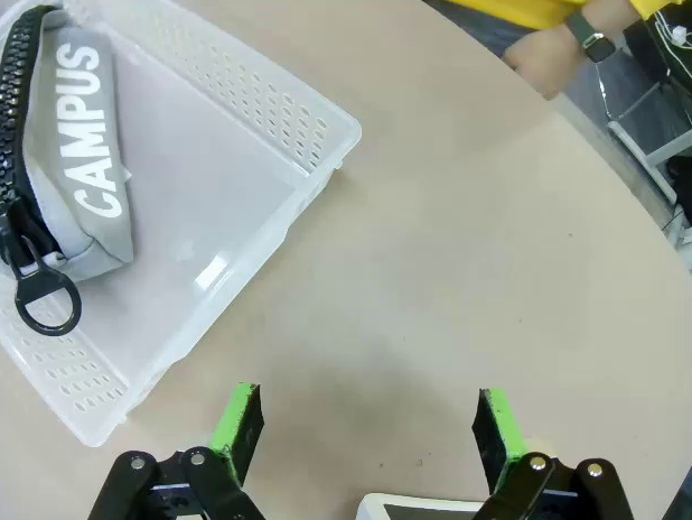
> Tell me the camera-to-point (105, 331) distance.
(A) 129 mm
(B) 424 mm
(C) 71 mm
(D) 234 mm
(D)
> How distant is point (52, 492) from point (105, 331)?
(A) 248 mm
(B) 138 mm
(B)
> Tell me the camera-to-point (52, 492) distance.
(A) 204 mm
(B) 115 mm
(A)
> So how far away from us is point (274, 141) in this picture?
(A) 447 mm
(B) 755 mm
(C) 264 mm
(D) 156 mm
(C)
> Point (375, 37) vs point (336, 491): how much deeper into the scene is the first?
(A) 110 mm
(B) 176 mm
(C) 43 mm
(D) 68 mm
(D)
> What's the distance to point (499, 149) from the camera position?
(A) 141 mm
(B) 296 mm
(B)
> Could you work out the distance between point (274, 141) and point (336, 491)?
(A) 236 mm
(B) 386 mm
(A)
